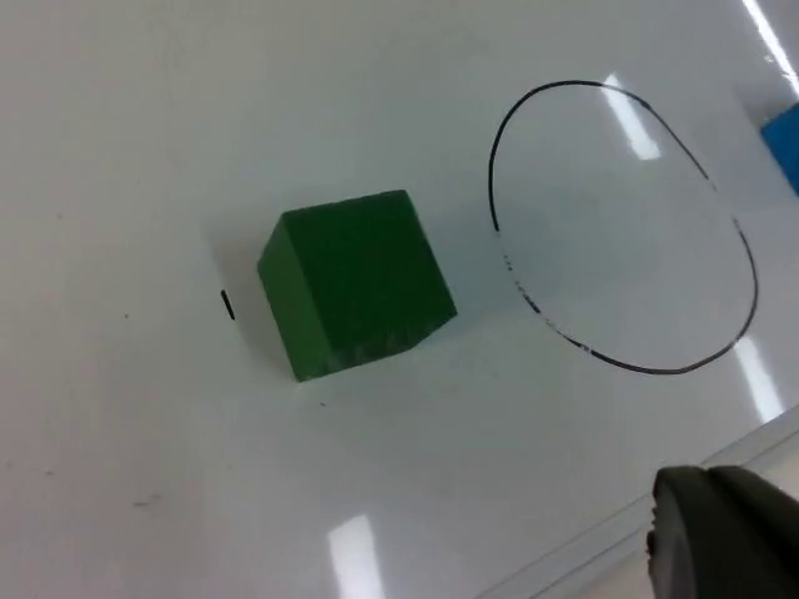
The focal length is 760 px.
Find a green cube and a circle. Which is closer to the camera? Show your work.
Green cube: at (347, 268), depth ≈ 25.8 cm
Circle: at (647, 243), depth ≈ 38.3 cm
Compare the depths: 25.8 < 38.3
Closer: green cube
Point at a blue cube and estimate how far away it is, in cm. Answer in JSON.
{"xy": [778, 127], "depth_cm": 43.0}
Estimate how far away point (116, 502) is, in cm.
26.0
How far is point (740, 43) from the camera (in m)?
0.469
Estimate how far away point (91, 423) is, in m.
0.266
